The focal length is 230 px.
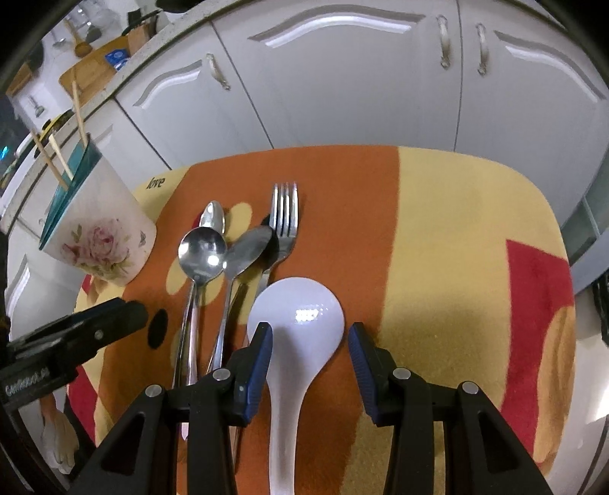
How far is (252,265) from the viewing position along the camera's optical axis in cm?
15.1

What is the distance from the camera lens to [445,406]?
2.40 inches

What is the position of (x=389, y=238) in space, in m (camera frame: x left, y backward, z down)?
(-0.054, -0.145, -0.021)

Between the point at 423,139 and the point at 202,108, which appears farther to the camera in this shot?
the point at 202,108

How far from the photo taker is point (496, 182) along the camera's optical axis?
0.457 feet

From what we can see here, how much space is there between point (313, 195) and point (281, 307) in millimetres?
94

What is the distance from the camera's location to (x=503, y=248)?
11.7cm

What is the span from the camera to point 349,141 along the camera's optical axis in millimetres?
474

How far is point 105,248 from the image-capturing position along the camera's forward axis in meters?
0.160

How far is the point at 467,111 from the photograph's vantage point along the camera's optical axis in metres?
0.295

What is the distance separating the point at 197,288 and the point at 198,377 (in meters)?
0.067

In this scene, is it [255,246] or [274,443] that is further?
[255,246]

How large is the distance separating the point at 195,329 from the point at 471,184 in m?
0.239

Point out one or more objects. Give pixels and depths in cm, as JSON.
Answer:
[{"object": "white spoon", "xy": [297, 320], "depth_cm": 13.0}, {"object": "steel spoons", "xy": [201, 251], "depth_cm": 15.9}, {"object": "bench", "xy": [456, 228], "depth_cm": 13.4}, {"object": "fork", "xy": [286, 217], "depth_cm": 17.0}]

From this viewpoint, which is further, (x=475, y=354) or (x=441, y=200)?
(x=441, y=200)

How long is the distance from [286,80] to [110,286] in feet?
1.565

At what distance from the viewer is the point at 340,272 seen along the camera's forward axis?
0.144 metres

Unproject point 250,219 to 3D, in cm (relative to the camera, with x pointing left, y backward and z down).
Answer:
(4.6, -18.8, -4.2)
